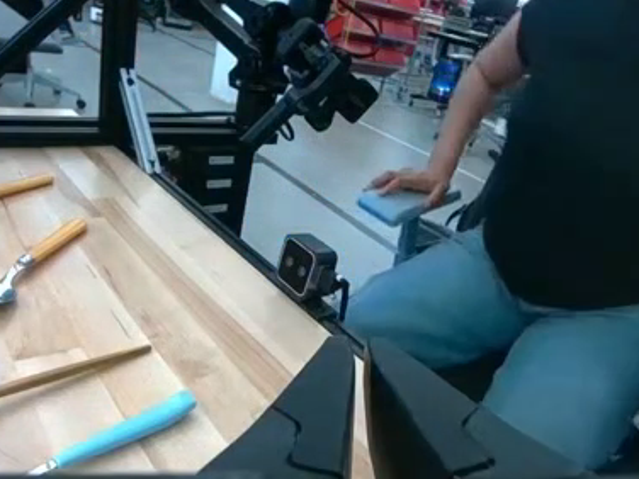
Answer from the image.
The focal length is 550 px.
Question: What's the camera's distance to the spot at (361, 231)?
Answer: It's about 271.2 centimetres away.

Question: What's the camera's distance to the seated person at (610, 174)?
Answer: It's about 61.9 centimetres away.

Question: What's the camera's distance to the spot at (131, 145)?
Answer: It's about 75.7 centimetres away.

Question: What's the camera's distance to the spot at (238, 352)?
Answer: It's about 41.3 centimetres away.

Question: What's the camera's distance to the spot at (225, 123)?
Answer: It's about 91.8 centimetres away.

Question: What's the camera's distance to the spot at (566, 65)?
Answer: It's about 64.4 centimetres away.

